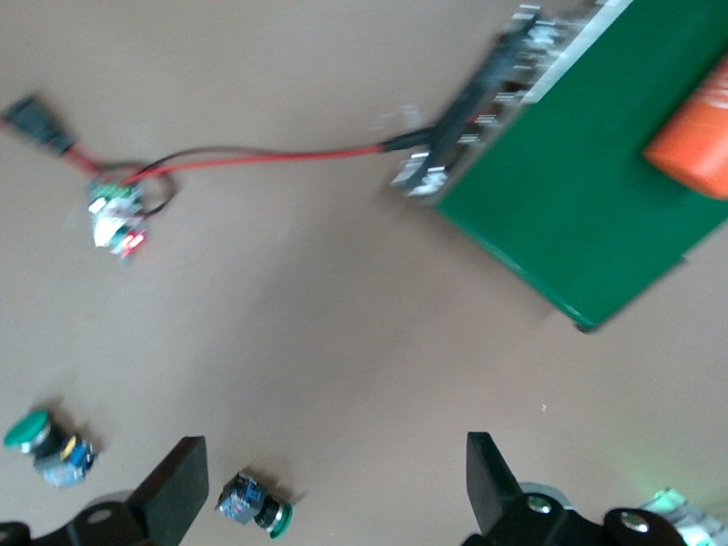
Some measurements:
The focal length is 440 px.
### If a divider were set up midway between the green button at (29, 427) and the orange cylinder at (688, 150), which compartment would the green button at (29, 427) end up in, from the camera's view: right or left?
left

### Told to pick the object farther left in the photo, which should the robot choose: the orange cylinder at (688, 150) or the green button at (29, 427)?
the green button

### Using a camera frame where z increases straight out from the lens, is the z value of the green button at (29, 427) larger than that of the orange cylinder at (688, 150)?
yes

